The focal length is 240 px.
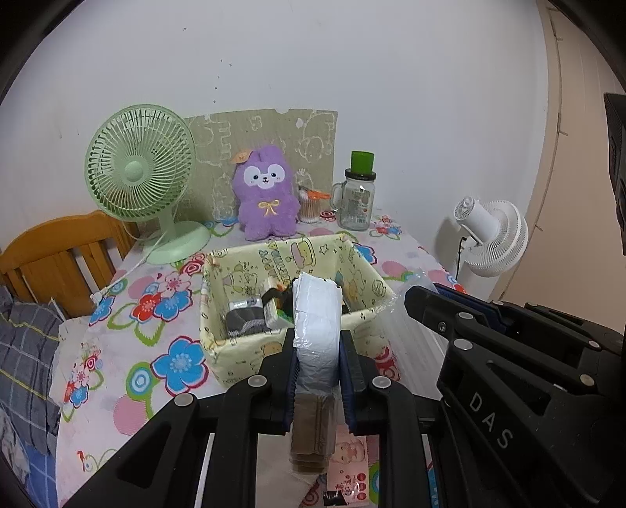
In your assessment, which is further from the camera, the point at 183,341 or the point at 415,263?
the point at 415,263

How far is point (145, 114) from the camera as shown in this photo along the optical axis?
242mm

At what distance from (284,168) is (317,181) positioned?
131mm

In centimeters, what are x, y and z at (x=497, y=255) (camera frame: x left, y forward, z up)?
(-57.1, 59.4, 5.5)

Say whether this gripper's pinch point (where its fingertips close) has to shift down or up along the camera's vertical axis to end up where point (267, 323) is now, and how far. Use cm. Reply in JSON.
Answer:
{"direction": "down", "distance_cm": 2.4}

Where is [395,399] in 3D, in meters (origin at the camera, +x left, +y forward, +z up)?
(-0.025, 0.066, -0.040)

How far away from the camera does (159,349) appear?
0.272 metres

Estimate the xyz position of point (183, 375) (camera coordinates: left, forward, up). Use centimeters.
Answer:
(16.3, 24.6, -12.7)

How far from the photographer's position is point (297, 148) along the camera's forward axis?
1.786 ft

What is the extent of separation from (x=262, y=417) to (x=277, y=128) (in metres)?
0.595

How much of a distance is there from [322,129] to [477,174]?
630mm

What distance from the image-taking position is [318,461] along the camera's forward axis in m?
0.078

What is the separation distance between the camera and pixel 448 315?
0.330ft

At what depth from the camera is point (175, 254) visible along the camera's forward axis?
0.439m

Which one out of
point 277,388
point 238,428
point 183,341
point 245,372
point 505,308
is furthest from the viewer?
point 183,341

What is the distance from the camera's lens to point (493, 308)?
0.315ft

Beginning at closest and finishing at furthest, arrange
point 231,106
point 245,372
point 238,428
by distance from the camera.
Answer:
point 238,428 < point 245,372 < point 231,106

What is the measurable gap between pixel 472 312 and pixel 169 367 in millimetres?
322

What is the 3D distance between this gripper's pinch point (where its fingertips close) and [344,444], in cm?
15.0

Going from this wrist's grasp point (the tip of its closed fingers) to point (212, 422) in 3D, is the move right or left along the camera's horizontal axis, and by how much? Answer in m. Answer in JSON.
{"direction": "left", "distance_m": 0.033}

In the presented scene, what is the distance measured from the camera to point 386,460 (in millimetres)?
45

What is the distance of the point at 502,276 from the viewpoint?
1.063 m

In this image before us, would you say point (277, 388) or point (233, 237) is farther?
point (233, 237)

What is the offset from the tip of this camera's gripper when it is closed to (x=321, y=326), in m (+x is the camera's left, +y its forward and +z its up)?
(-0.003, -0.026, 0.011)

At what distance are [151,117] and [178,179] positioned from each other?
12.7 centimetres

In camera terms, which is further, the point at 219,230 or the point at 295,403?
the point at 219,230

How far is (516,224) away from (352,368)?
0.794 metres
